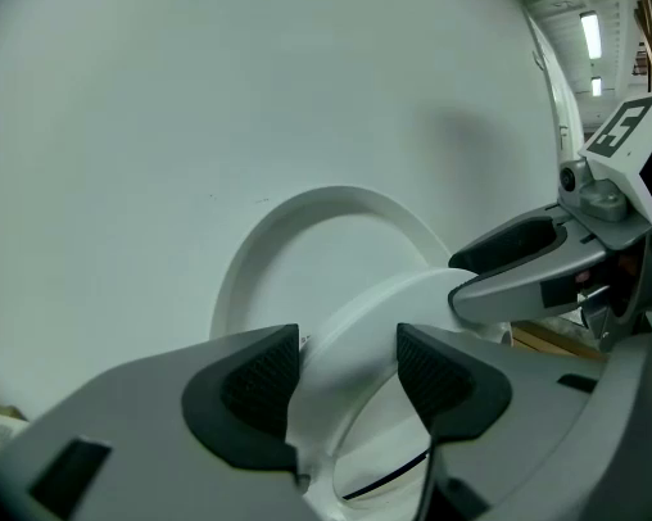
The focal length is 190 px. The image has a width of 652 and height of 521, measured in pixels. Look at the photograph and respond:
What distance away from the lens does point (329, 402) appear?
99mm

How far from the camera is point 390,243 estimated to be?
11.33 inches

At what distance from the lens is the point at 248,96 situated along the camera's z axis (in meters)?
0.21

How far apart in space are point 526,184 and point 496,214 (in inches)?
14.13

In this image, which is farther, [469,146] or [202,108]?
[469,146]

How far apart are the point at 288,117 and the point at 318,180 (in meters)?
0.10

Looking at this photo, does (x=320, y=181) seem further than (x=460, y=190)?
No

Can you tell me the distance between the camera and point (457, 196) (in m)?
0.36

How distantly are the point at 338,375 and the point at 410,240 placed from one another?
24.9 centimetres

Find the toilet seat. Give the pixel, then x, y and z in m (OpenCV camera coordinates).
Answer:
(372, 324), at (0.024, 0.034, 0.101)

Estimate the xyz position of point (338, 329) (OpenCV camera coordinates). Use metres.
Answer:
(0.006, 0.036, 0.101)

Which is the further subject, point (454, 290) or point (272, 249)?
point (272, 249)

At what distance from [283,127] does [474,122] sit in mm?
512

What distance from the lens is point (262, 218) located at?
19.9 cm

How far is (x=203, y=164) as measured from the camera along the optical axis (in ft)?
0.72

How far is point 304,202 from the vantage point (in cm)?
22.8

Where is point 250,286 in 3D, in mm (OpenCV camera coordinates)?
(-93, 34, 238)

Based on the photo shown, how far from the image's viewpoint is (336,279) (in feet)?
0.90
